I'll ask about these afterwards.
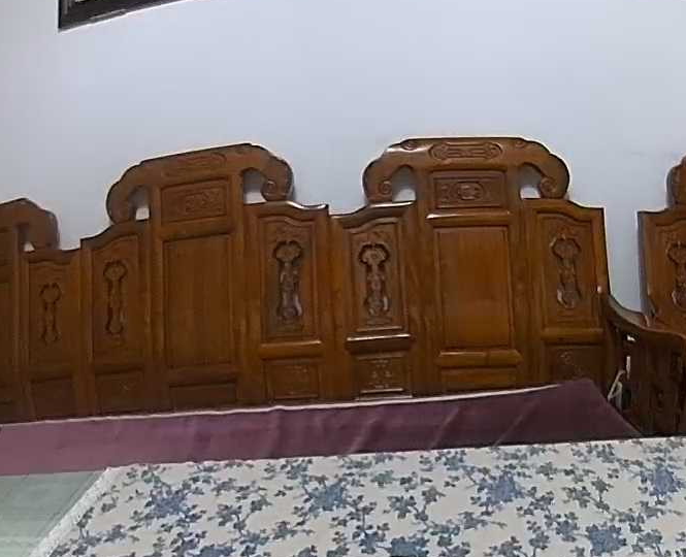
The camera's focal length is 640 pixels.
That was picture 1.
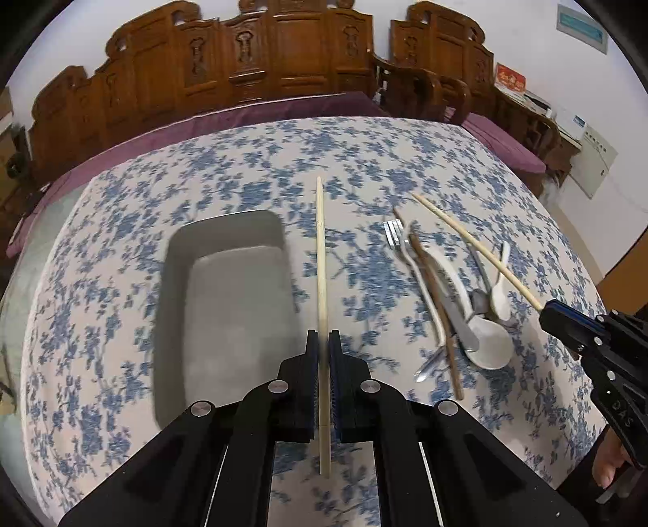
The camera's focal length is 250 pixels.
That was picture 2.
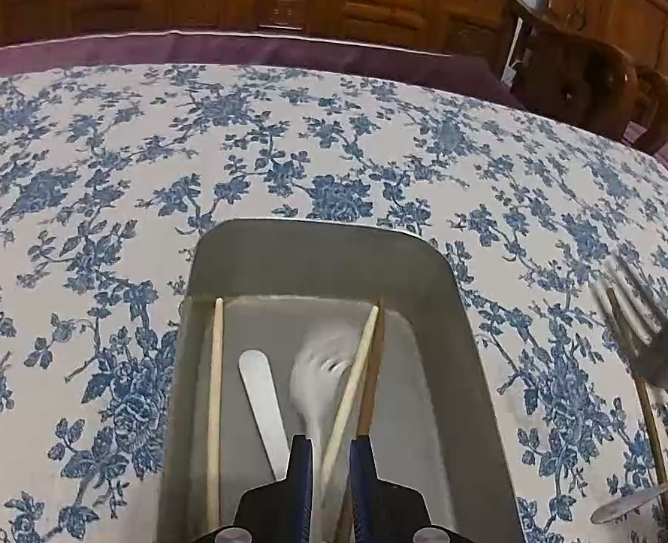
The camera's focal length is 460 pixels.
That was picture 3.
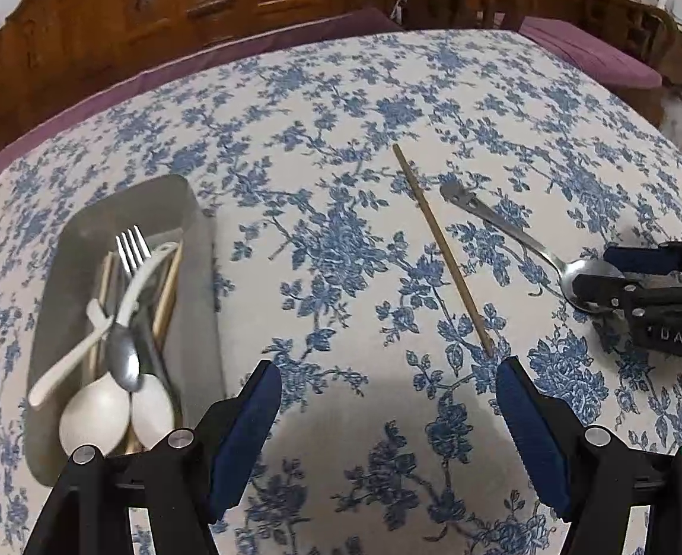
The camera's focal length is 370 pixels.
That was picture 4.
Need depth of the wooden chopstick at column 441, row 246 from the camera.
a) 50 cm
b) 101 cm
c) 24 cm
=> c
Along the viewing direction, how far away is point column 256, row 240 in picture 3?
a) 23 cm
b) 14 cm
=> a
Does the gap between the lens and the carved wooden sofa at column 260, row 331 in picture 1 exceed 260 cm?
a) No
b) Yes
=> a
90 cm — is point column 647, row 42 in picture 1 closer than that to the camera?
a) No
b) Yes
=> a
